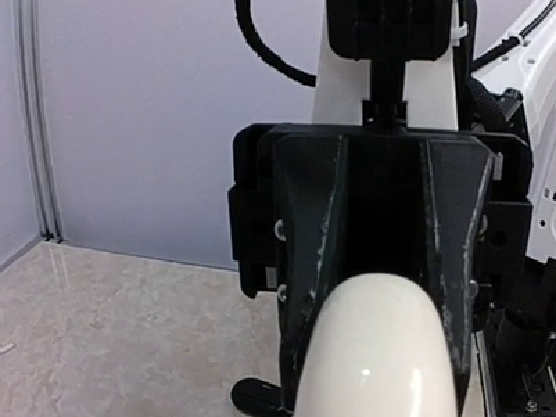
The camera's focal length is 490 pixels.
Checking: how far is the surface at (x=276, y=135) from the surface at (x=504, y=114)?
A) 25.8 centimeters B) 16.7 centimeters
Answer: B
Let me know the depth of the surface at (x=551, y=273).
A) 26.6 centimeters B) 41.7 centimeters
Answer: B
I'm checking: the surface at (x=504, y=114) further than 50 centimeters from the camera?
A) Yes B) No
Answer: B
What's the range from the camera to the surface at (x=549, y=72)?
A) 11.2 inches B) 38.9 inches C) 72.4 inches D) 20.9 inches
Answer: A
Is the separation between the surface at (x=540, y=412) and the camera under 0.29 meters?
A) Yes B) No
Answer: B
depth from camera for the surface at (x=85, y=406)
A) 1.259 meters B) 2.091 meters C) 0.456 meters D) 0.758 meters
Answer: C
